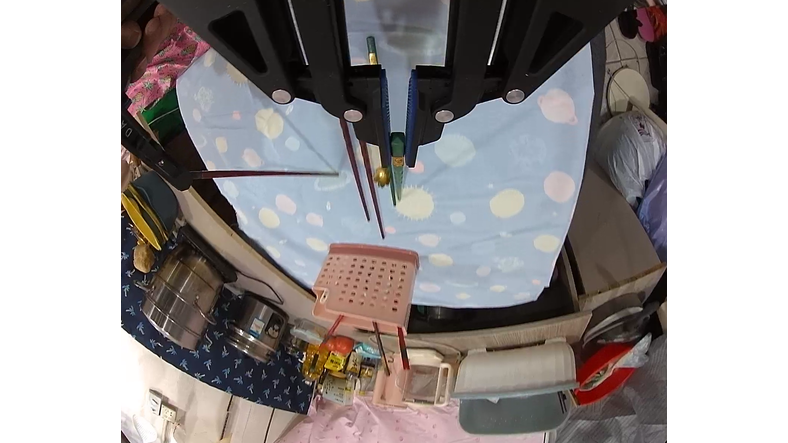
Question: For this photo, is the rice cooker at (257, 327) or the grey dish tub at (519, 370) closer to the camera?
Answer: the grey dish tub

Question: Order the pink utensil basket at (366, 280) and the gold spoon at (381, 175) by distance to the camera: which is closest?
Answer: the gold spoon

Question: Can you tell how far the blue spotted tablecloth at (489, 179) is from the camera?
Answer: approximately 283 mm

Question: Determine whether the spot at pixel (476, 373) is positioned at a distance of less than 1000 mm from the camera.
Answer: yes

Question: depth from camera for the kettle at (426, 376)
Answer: approximately 832 mm

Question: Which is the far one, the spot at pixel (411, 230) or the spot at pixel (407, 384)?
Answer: the spot at pixel (407, 384)

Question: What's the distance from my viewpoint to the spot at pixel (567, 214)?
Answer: approximately 276 mm

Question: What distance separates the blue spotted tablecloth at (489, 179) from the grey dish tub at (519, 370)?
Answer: approximately 588 mm

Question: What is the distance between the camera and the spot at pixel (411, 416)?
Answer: approximately 770 mm

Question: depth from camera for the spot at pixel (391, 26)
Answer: approximately 172 mm

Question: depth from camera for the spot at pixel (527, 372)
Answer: approximately 479 mm

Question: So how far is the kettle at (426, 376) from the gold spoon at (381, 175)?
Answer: approximately 915 mm

